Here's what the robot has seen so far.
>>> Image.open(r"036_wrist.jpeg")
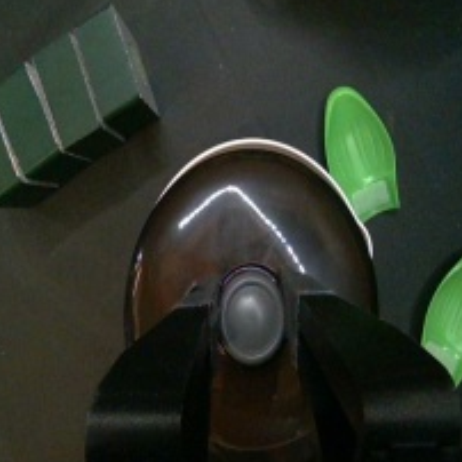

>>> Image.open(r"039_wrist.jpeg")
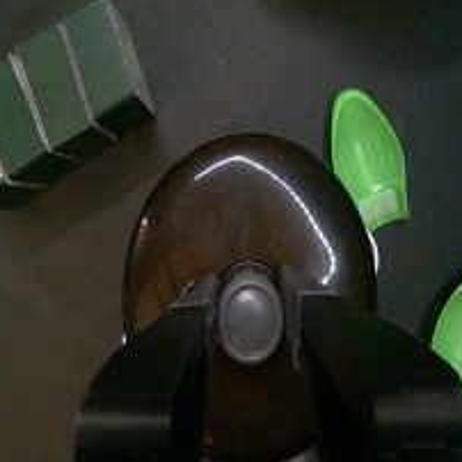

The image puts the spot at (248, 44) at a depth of 19.5 cm.
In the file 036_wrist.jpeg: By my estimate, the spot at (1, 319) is 21.7 cm from the camera.
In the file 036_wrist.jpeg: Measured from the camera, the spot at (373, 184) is 20.6 cm away.
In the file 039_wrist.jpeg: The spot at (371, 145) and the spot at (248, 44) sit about 7.8 cm from each other.
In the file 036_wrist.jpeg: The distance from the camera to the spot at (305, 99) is 20.8 cm.
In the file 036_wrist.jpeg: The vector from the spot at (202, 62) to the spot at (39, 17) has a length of 9.9 cm.
